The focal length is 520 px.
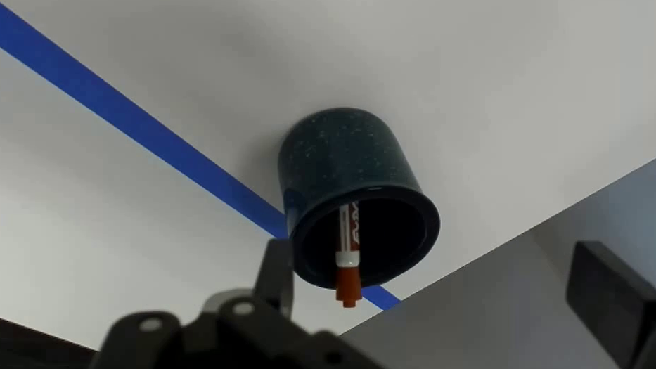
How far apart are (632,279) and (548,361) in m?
1.103

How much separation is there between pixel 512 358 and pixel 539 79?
3.030 ft

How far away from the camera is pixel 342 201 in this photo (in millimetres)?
316

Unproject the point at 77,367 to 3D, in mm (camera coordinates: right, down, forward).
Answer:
(-898, 660, 1840)

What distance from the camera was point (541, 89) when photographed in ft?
1.289

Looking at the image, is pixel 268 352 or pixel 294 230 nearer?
pixel 268 352

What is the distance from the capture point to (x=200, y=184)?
0.395m

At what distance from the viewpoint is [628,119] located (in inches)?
17.03

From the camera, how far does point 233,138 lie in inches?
14.58

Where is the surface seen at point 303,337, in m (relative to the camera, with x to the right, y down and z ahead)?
(-0.005, 0.029, 0.097)

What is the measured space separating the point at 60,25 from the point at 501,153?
333 millimetres

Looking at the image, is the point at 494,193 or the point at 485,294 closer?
the point at 494,193

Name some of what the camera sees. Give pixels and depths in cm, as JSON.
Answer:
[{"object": "marker", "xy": [347, 253], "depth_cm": 34.6}]

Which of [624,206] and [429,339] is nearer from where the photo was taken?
[624,206]

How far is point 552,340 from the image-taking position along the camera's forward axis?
3.626 feet

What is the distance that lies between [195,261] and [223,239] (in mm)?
37

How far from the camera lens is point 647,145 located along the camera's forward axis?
0.459m

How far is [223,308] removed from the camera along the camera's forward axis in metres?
0.114
